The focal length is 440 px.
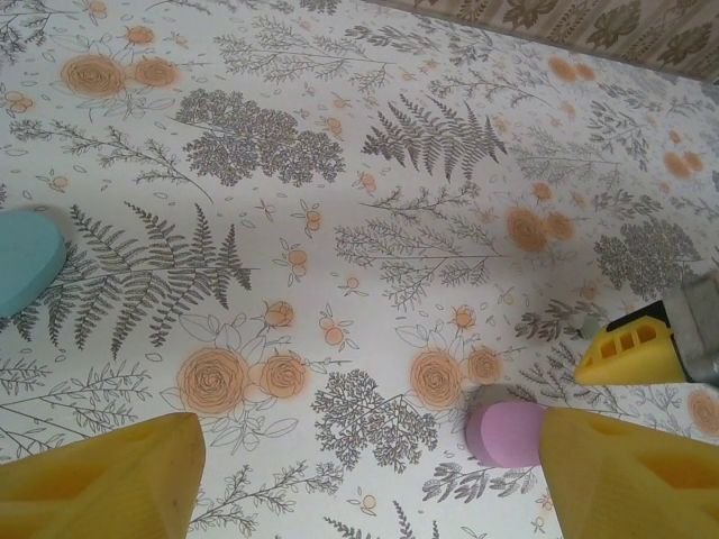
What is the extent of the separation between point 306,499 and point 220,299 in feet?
0.425

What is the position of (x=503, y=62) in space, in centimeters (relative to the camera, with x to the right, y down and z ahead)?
(16.0, -23.7, 49.6)

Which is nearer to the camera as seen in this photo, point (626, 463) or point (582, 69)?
point (626, 463)

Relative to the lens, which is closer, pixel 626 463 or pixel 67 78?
pixel 626 463

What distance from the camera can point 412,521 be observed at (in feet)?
0.856

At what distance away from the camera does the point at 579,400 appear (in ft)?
1.106

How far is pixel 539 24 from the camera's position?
563mm

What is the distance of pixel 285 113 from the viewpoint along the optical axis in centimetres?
35.8

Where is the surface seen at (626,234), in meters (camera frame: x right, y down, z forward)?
(0.267, -0.037, 0.441)

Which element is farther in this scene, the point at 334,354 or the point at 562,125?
the point at 562,125

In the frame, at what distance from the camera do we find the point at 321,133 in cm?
36.2

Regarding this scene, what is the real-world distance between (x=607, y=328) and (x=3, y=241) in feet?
1.138

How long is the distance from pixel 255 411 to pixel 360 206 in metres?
0.171

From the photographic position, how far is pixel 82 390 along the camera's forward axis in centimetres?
23.3

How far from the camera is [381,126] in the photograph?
38.8 centimetres

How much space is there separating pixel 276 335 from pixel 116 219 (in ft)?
0.413

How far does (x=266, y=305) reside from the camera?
286 millimetres

